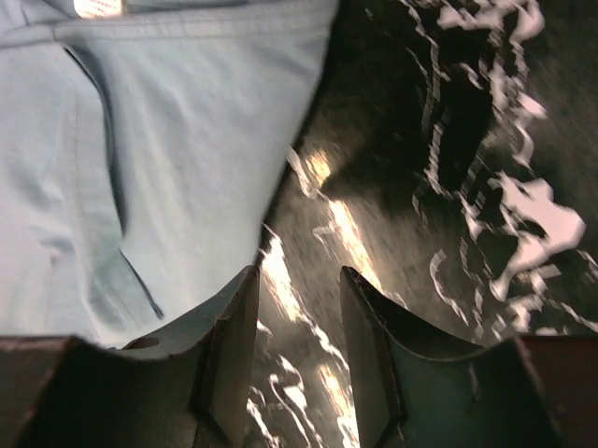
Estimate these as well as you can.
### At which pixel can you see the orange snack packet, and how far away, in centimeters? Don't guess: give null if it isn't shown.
null

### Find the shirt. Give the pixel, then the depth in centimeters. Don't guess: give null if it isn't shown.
[141, 168], 20.9 cm

